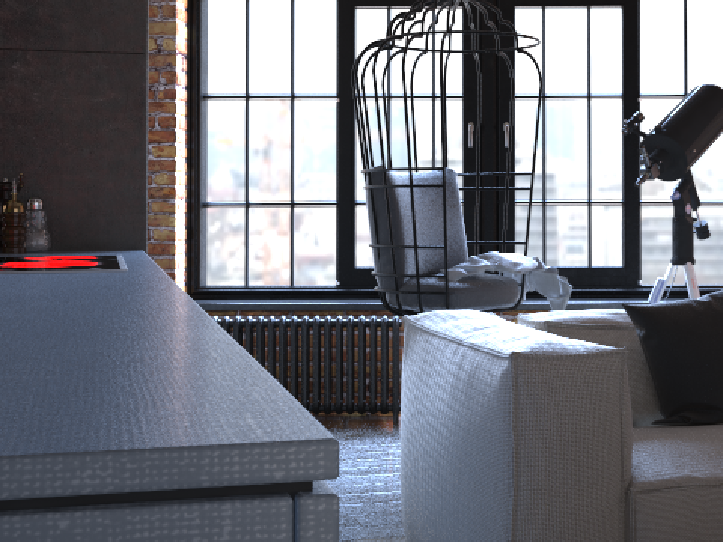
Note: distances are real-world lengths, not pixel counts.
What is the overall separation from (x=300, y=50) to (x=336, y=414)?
38.4m

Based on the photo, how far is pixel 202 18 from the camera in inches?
258

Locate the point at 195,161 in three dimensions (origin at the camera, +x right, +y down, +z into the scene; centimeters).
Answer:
(-79, -53, 654)

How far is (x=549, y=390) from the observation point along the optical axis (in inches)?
108

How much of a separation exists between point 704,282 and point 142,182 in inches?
1611

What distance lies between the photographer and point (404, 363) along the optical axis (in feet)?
12.0

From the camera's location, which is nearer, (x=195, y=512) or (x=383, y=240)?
(x=195, y=512)

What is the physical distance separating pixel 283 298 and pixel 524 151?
1489 inches

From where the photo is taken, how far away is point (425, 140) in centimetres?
4396

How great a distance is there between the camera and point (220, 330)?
3.68 feet

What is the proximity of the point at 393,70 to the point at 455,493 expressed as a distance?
4153cm

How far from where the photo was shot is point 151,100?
6.35 m

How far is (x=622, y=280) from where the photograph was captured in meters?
6.37

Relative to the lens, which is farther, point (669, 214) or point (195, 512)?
point (669, 214)

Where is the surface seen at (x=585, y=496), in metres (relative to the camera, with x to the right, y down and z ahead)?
(0.46, 0.47, 2.77)

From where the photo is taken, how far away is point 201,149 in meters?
6.56

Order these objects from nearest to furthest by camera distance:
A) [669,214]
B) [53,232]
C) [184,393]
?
1. [184,393]
2. [53,232]
3. [669,214]

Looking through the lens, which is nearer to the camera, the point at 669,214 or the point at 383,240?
the point at 383,240

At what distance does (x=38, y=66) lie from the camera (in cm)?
342

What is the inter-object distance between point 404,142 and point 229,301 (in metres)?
37.9

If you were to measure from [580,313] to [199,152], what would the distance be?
3.30 metres

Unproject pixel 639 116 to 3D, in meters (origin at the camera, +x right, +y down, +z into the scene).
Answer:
(1.10, -0.61, 5.22)

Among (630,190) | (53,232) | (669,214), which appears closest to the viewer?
(53,232)
